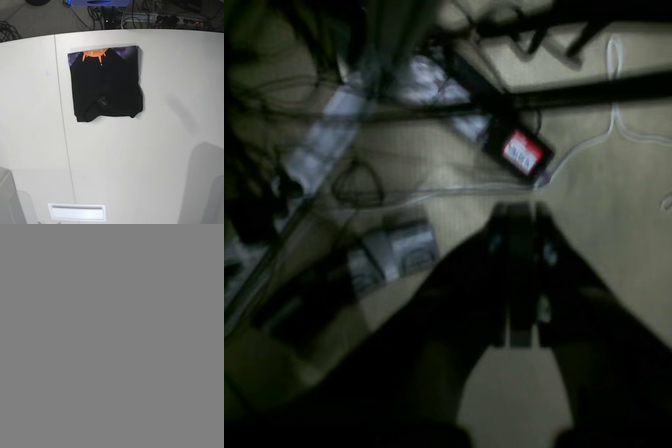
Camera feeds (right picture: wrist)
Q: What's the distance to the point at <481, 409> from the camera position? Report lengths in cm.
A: 93.2
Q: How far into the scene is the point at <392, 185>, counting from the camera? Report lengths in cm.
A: 73.3
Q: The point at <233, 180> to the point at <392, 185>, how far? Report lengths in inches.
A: 10.3
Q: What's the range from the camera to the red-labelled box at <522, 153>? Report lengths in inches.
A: 26.4
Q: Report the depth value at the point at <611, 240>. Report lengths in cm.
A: 90.1
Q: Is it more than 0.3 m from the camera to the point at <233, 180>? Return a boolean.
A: True
